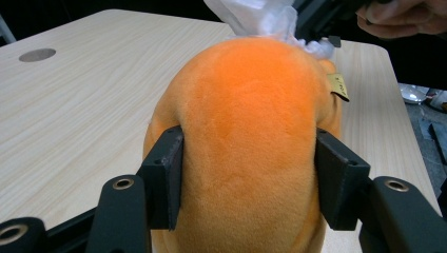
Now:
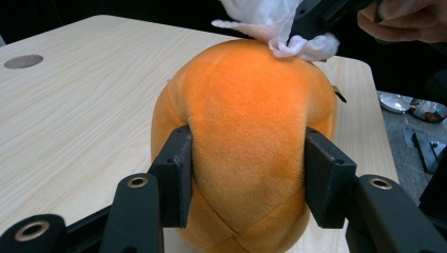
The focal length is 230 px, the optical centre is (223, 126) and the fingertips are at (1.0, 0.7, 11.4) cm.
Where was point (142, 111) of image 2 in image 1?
[154, 99]
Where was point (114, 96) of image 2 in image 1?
[126, 85]
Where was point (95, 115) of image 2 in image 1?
[107, 104]
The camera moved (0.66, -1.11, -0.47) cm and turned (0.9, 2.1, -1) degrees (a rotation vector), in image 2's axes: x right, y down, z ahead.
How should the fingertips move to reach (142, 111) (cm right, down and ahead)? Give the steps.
Match in image 1: (154, 99)
Lens distortion: small
With the camera's turn undone = (154, 99) rotated by (-0.9, -2.1, 1) degrees = (145, 101)
Disparity in y = 101 − 111 = -10 px
Pixels from centre = 101 − 126 = -25 px
Depth = (focal length × move down − pixels from centre × move ahead) ÷ disparity = (230 × (-1.11) − (-25) × (-0.47)) ÷ (-10) = (-255.3 − 11.75) ÷ (-10) = -267.05 ÷ (-10) = 26.7 cm
Right of the camera = (x − centre x) × depth ÷ focal length = (142 − 223) × 26.7 ÷ 230 = -9.4 cm
Down from the camera = (y − centre y) × depth ÷ focal length = (111 − 126) × 26.7 ÷ 230 = -1.7 cm
From the fingertips = (right, down, depth) − fingertips = (-9.4, -1.7, 26.7) − (1.0, 0.7, 11.4) = (-10.4, -2.4, 15.3) cm
Between the fingers? no
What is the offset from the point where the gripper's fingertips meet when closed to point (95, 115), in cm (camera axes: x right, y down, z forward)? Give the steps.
Match in image 1: (107, 104)
Lens distortion: small
With the camera's turn undone = (107, 104) rotated by (-0.9, -2.1, 1) degrees = (97, 105)
Disparity in y = 105 − 115 = -10 px
Pixels from centre = 105 − 126 = -21 px
Depth = (focal length × move down − pixels from centre × move ahead) ÷ disparity = (230 × (-1.11) − (-21) × (-0.47)) ÷ (-10) = (-255.3 − 9.87) ÷ (-10) = -265.17 ÷ (-10) = 26.5 cm
Right of the camera ≈ -14.9 cm
Down from the camera ≈ -1.3 cm
From the fingertips = (right, down, depth) − fingertips = (-14.9, -1.3, 26.5) − (1.0, 0.7, 11.4) = (-15.9, -2.0, 15.1) cm
Between the fingers? no
